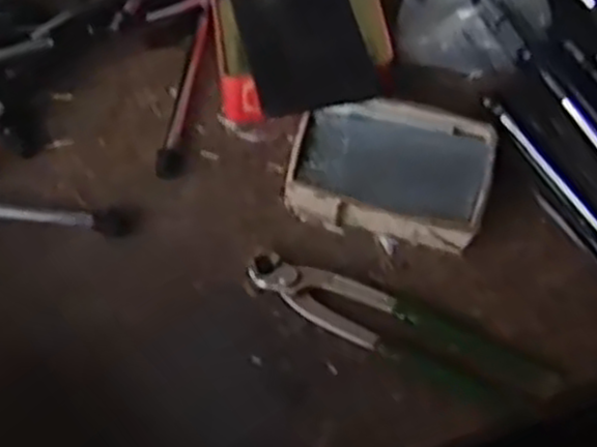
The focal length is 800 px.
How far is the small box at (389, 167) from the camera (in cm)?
54.0
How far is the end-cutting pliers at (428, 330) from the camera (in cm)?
50.5
